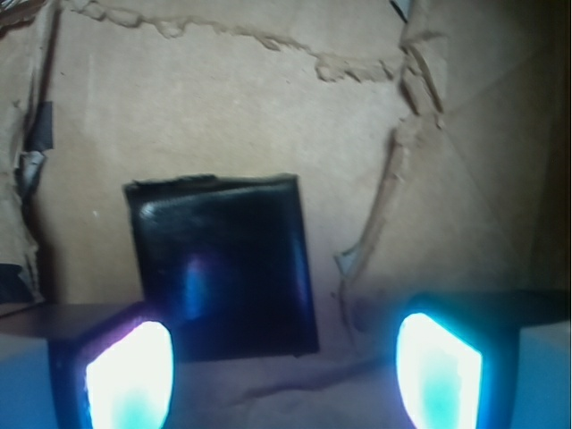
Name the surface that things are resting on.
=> Torn brown cardboard
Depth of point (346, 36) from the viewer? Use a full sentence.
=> The estimated depth of point (346, 36) from the camera is 8.3 cm.
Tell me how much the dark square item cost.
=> I can't tell its price from a photo.
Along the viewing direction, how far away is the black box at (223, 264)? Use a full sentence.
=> From the viewpoint of this photo, the black box at (223, 264) is 7.0 cm away.
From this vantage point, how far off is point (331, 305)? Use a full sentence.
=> Seen from the camera, point (331, 305) lies at a depth of 9.3 cm.
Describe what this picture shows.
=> A shiny black square object lies on worn, torn brown cardboard, with two brightly lit gripper fingers at the bottom of the view.
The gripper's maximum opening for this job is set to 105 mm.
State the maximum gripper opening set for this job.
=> The maximum gripper opening is set to 105 mm.
